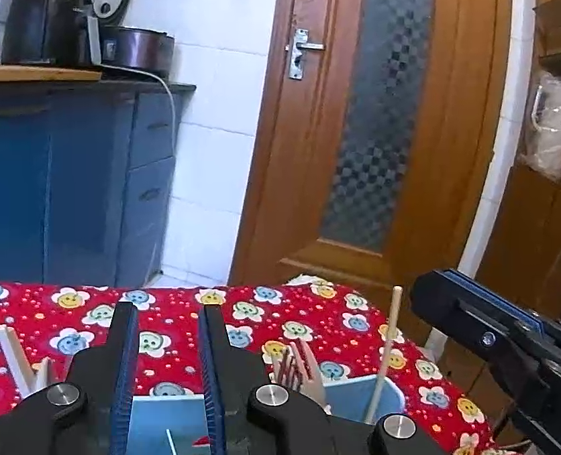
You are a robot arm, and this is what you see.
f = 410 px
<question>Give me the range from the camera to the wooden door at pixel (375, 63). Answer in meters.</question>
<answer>1.329 m</answer>
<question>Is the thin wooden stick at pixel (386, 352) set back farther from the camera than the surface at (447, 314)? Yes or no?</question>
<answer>yes</answer>
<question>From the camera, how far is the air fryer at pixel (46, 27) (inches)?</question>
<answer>33.6 in</answer>
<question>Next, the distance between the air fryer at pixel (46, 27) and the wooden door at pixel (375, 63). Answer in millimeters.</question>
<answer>1043 mm</answer>
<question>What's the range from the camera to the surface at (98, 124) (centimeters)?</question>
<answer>91.7 cm</answer>
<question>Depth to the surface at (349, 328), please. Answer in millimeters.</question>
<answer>475 mm</answer>
